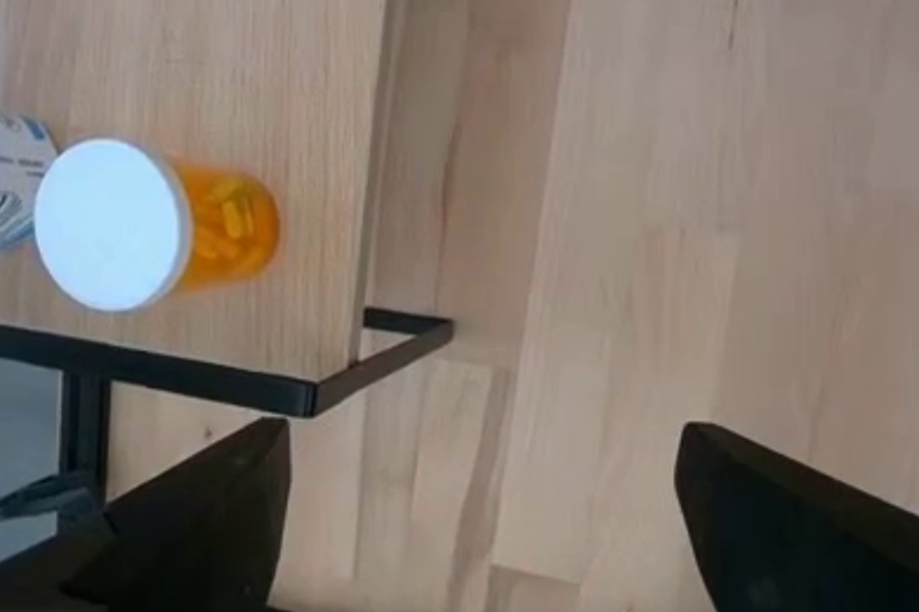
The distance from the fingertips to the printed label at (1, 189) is 21 cm.
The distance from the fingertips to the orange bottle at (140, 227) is 13 cm.
